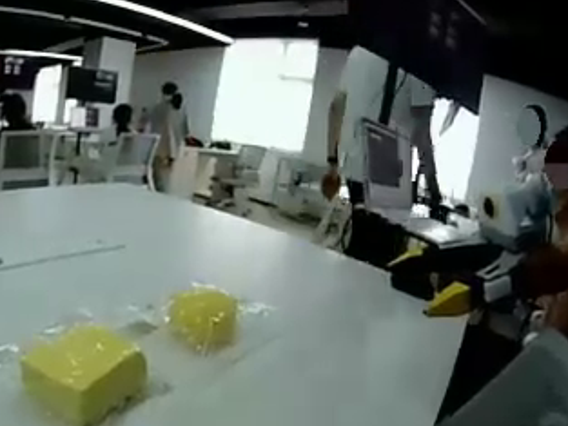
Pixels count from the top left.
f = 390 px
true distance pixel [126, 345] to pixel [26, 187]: 269 cm
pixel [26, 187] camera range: 234 cm
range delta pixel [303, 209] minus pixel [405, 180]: 405 cm
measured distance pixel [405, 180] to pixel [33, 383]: 115 cm
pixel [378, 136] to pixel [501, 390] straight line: 85 cm
